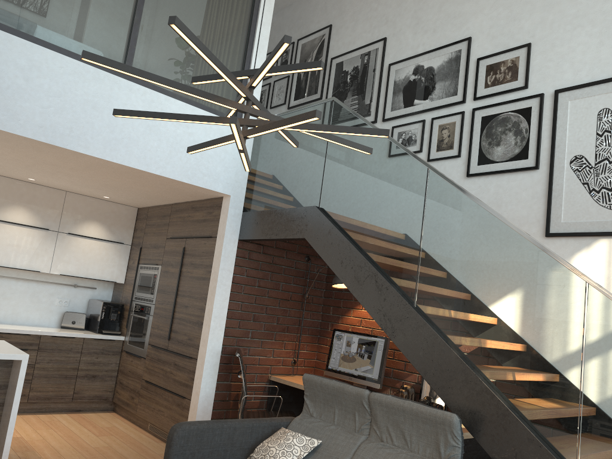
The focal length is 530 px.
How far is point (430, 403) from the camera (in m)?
4.264
